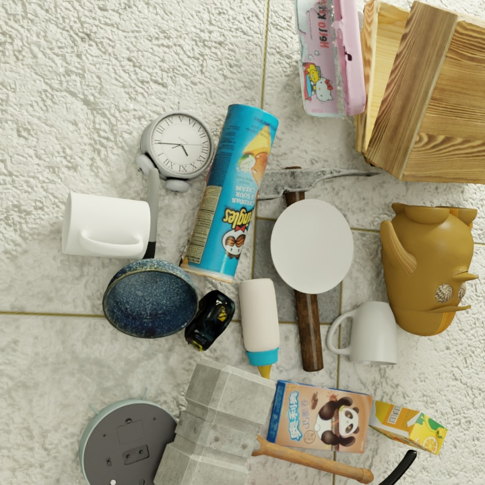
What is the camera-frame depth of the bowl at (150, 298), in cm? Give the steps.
Edges: (102, 300), (197, 300)
True size across the line of sight ~ 12.0 cm
Size in pixels = 197 - 102 = 95 px
Focal length ~ 620 px
Distance from the camera = focal length * true size / size in pixels = 620 * 12.0 / 95 = 78.3 cm
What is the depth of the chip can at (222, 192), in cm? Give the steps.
Edges: (258, 109), (205, 276)
True size across the line of sight ~ 23.3 cm
Size in pixels = sqrt((258 - 205)**2 + (276 - 109)**2) = 175 px
Distance from the camera = focal length * true size / size in pixels = 620 * 23.3 / 175 = 82.5 cm
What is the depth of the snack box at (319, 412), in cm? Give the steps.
Edges: (271, 411), (368, 426)
True size across the line of sight ~ 14.3 cm
Size in pixels = sqrt((368 - 271)**2 + (426 - 411)**2) = 98 px
Distance from the camera = focal length * true size / size in pixels = 620 * 14.3 / 98 = 90.5 cm
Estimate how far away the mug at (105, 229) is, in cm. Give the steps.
Edges: (62, 225), (150, 225)
True size across the line of sight ~ 10.4 cm
Size in pixels = 150 - 62 = 88 px
Distance from the camera = focal length * true size / size in pixels = 620 * 10.4 / 88 = 73.3 cm
